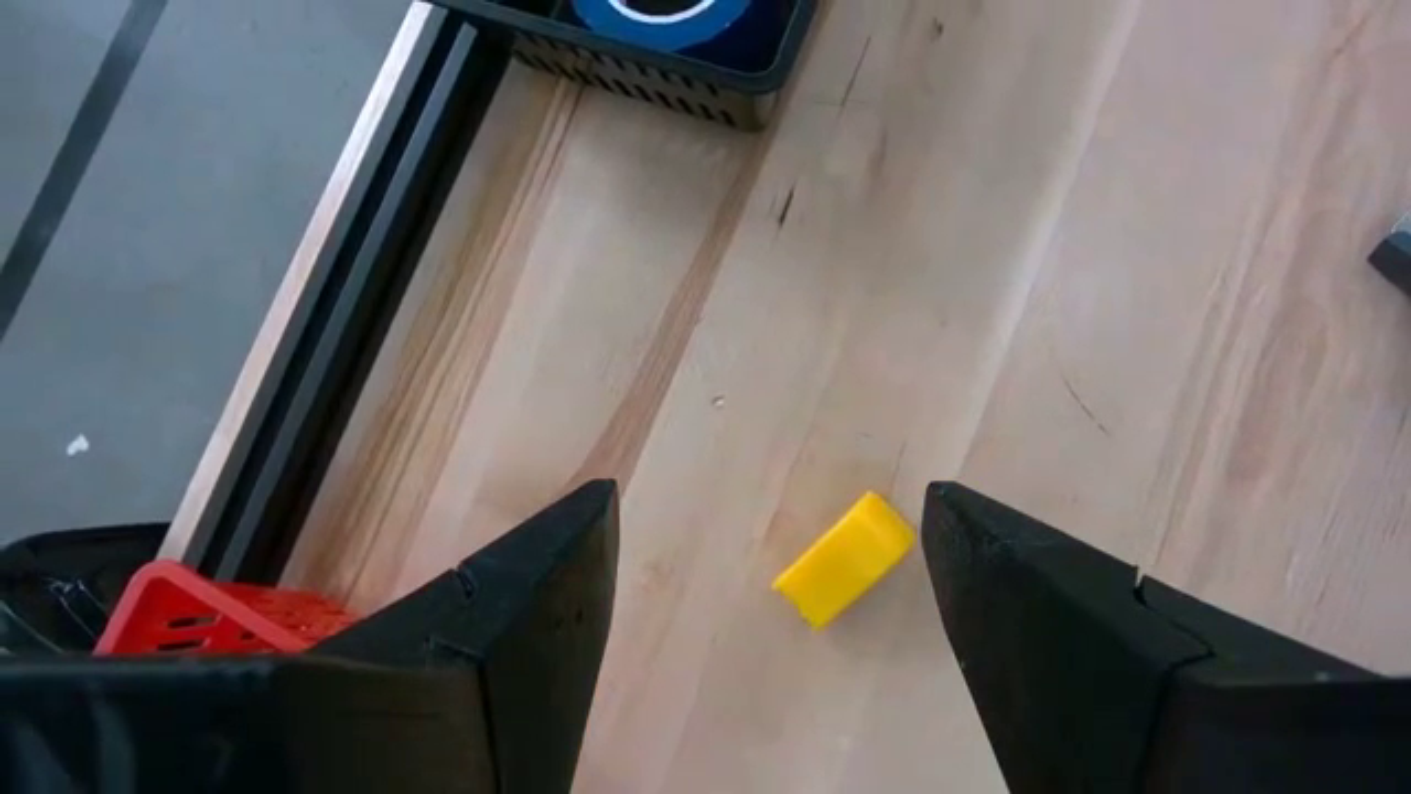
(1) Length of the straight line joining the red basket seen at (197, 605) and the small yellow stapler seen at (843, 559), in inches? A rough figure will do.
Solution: 7
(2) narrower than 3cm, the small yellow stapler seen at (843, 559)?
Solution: Yes
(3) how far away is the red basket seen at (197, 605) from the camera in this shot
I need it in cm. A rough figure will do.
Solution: 18
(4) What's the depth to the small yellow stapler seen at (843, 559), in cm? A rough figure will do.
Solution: 19
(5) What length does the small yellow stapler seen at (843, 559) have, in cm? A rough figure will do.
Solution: 4
